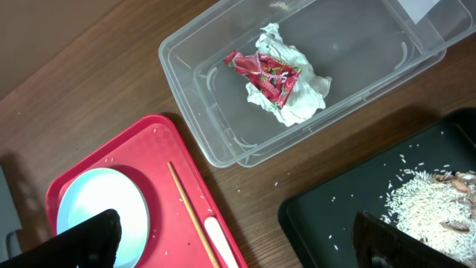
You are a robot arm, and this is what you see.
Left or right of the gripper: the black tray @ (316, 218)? To grasp the black tray @ (316, 218), the jaws have to slide right.
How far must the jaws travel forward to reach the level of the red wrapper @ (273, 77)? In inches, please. Along the gripper's pointing direction, the red wrapper @ (273, 77) lies ahead of the fingertips by 10 inches.
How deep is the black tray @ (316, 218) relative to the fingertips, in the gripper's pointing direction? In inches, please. The forward distance from the fingertips along the approach axis to the black tray @ (316, 218) is 7 inches.
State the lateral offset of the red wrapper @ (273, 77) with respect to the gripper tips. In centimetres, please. The horizontal offset in the image from the tool tip to the red wrapper @ (273, 77) is 5 centimetres to the right.
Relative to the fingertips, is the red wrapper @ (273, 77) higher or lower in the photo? The red wrapper @ (273, 77) is higher in the photo.
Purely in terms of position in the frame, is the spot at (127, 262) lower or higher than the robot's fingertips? In the frame, the spot at (127, 262) appears lower than the robot's fingertips.
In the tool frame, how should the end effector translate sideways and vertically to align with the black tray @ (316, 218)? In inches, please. In the tool frame, pointing the fingers straight at the black tray @ (316, 218) calls for a shift of 4 inches to the right and 7 inches down.
